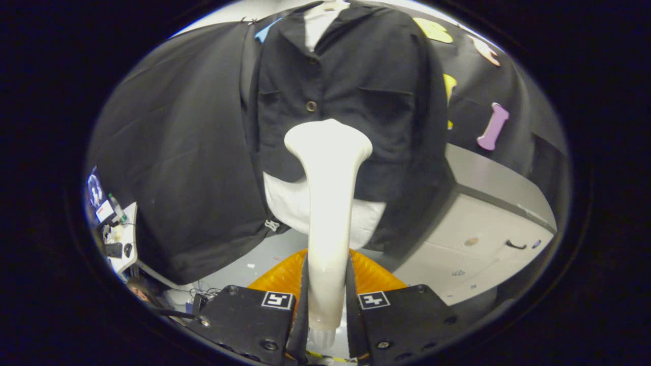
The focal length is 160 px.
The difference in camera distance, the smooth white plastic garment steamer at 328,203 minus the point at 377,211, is -6.9 inches.
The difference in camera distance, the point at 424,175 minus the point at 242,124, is -22.0 inches.
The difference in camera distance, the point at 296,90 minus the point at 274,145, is -2.8 inches.
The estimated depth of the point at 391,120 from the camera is 9.2 inches.
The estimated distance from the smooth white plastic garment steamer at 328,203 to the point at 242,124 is 39.1 inches.
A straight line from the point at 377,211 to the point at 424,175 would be 4.9 inches long.
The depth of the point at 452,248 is 10.2 inches.
